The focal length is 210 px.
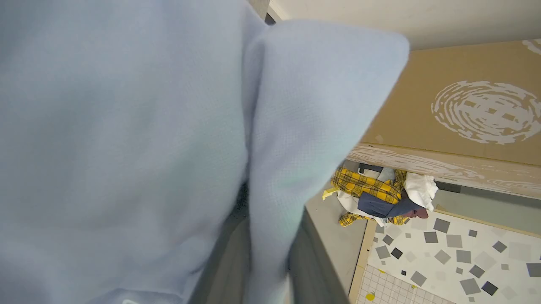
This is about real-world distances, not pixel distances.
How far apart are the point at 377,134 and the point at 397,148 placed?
55mm

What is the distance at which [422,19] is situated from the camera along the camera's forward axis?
0.46 m

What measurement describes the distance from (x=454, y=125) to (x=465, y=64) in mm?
134

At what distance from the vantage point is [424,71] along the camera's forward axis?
0.46 metres

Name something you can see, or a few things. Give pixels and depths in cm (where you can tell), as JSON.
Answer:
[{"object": "brown board", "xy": [456, 105], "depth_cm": 40.3}, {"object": "patterned floor", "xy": [444, 261]}]

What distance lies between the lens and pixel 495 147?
349 millimetres

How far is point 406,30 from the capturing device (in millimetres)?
503

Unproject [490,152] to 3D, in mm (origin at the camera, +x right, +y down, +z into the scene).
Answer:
(393, 2, 353)

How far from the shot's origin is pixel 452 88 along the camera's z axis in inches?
16.34

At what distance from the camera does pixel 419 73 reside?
0.47 meters

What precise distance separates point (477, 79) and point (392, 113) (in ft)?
0.53

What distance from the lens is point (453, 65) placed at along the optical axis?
42.4 cm

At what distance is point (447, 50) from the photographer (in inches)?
17.29

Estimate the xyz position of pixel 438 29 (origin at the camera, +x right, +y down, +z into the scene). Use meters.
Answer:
(0.401, -0.288, 0.472)
